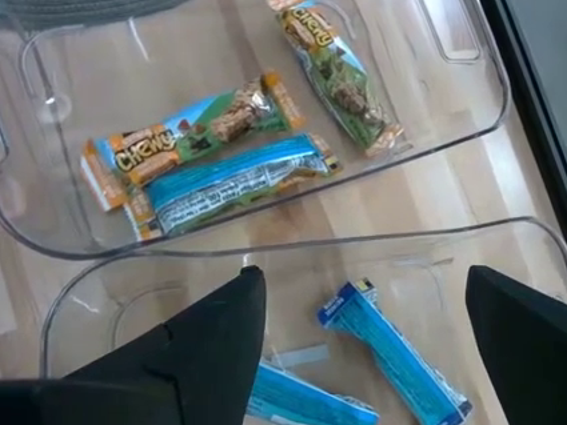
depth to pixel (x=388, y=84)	34.6 cm.
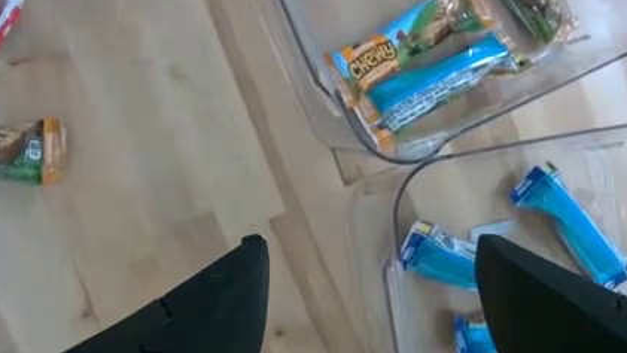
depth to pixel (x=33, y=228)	29.7 cm.
